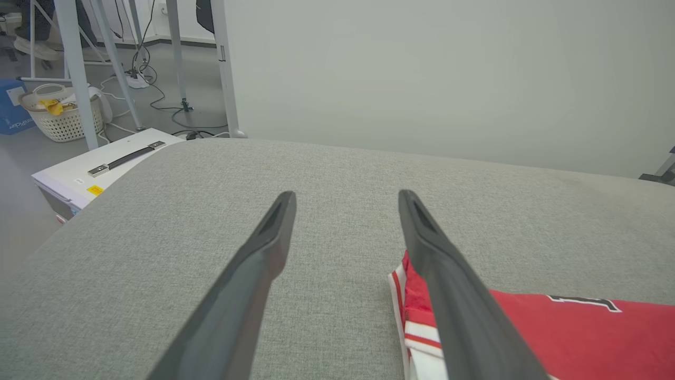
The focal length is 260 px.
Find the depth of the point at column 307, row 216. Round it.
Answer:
Looks like 11 in.
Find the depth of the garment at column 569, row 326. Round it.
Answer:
Looks like 8 in.
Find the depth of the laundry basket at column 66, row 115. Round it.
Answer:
Looks like 35 in.
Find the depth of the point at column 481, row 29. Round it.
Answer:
Looks like 18 in.
